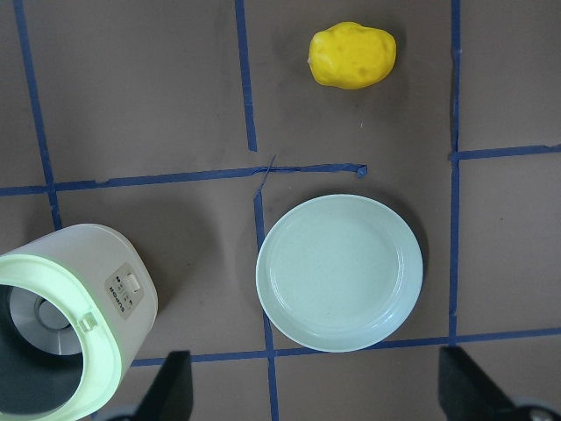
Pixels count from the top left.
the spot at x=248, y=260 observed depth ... 50.5 centimetres
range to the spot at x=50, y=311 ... 45.3 centimetres
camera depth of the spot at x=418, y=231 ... 49.9 centimetres
